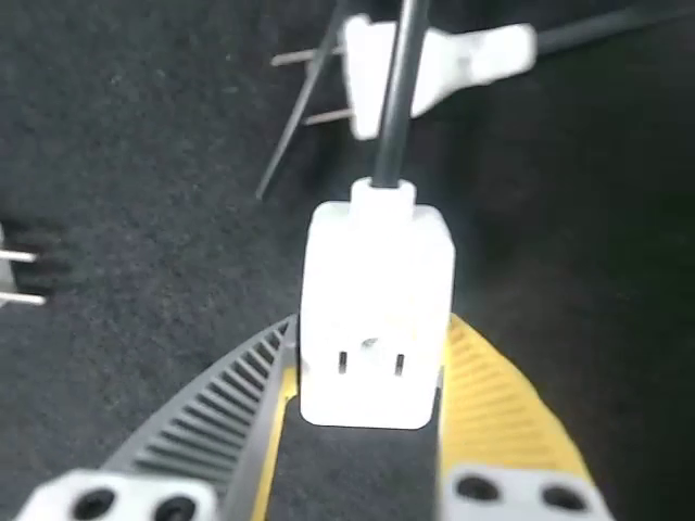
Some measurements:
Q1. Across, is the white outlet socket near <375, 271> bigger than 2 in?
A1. no

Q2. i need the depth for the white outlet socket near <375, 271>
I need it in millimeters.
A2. 97 mm

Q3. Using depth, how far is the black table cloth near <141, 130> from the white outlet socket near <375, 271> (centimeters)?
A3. 6.5 cm

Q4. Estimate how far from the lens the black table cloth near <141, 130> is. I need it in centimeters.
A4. 11.6 cm

